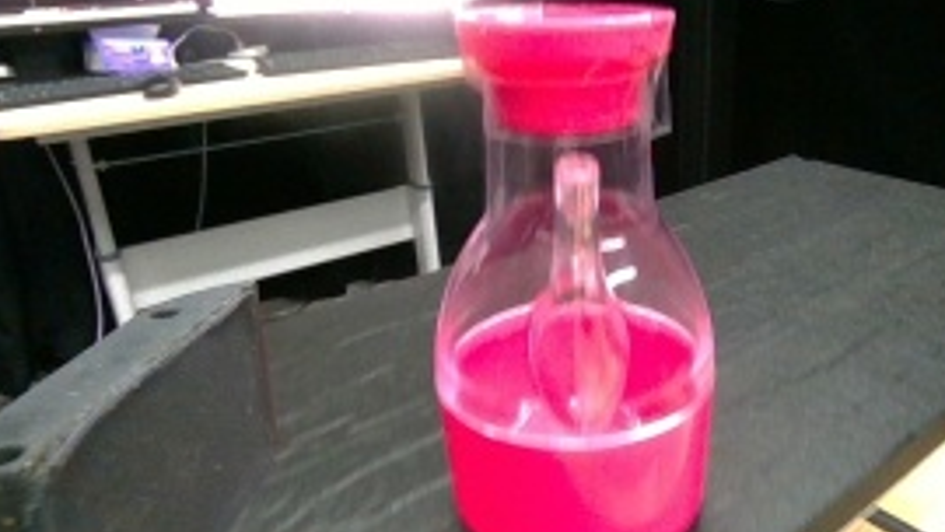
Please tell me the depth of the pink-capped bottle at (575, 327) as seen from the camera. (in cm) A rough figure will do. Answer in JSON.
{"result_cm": 15}
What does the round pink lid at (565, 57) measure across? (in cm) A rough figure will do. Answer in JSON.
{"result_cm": 2}
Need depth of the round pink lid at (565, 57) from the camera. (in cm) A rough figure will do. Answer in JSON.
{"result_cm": 13}
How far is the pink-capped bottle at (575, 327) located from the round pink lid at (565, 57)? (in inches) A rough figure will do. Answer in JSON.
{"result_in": 2}
